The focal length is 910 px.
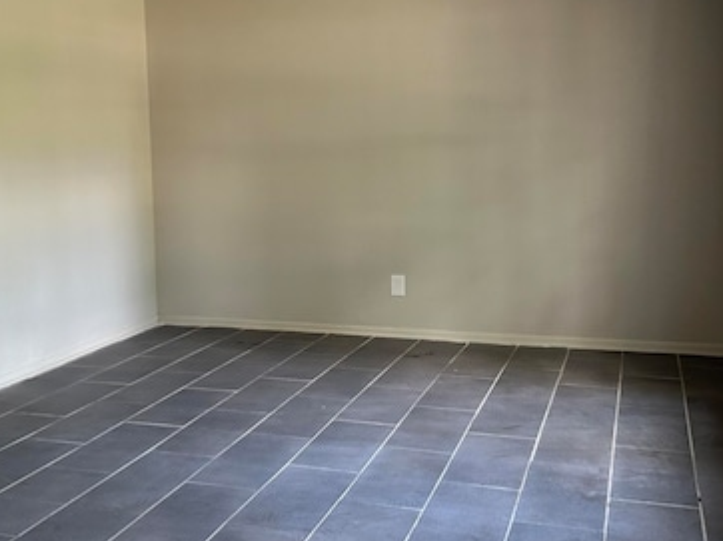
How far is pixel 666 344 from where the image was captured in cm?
511

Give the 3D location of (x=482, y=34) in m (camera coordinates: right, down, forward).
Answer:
(0.68, -1.33, 5.12)

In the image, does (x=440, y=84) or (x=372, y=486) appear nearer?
(x=372, y=486)

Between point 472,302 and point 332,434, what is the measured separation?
184 cm

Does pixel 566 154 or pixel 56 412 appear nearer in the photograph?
pixel 56 412

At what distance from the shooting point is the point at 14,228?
4538 mm

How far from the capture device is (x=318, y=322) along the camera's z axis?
5.67 m

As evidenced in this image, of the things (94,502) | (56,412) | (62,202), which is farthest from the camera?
(62,202)

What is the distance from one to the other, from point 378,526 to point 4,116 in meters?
2.84

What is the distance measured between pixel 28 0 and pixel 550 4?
2.79 metres

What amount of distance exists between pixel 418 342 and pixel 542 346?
0.71m

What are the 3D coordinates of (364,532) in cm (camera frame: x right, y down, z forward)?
(1, 81, 286)

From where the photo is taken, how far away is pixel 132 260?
18.5 feet

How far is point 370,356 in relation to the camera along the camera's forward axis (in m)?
5.07

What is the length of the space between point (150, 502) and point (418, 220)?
275cm

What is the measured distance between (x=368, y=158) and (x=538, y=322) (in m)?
1.38

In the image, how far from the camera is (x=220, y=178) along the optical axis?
18.8 feet

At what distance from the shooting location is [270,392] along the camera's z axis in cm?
439

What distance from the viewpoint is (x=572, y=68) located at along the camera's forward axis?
5.03 m

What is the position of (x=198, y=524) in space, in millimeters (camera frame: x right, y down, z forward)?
(-519, 804, 2917)

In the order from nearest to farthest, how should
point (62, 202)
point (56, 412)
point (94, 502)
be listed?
1. point (94, 502)
2. point (56, 412)
3. point (62, 202)

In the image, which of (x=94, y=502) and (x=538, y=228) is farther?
(x=538, y=228)

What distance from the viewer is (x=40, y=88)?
469 cm
